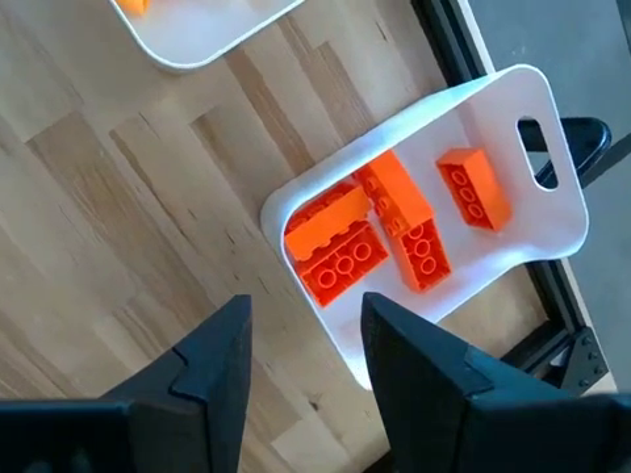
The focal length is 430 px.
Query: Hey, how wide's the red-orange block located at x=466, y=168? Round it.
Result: 3 centimetres
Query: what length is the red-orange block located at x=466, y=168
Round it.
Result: 7 centimetres
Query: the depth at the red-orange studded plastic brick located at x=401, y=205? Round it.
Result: 28 centimetres
